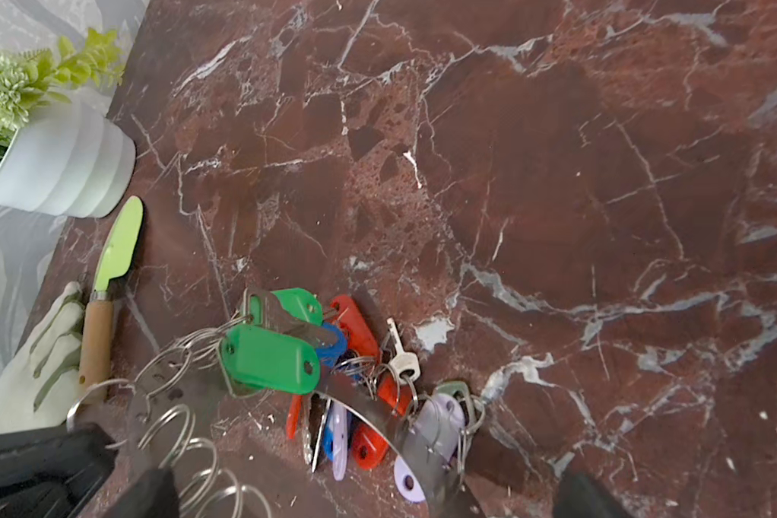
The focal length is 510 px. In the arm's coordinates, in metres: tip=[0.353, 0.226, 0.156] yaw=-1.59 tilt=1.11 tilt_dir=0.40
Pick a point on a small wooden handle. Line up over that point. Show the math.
Small wooden handle: pixel (100, 307)
Spot straight below the gripper: (598, 491)
Offset right in the picture ≈ -0.393 m
Offset up in the picture ≈ 0.137 m
Picture right, in the arm's axes = (cos(yaw), sin(yaw)) = (cos(-1.59), sin(-1.59)) = (-0.019, -1.000)
Picture up, in the arm's axes = (-sin(yaw), cos(yaw)) = (1.000, -0.019)
Move = offset right × picture right + offset up × picture up = -0.393 × (-0.019, -1.000) + 0.137 × (1.000, -0.019) = (0.144, 0.390) m
Goal = tip + move = (0.353, 0.226) + (0.144, 0.390) = (0.497, 0.616) m
Distance to move = √(0.144² + 0.390²) = 0.416 m
Lined up to begin with (within 0.02 m)? 0.416 ≥ 0.02, so no
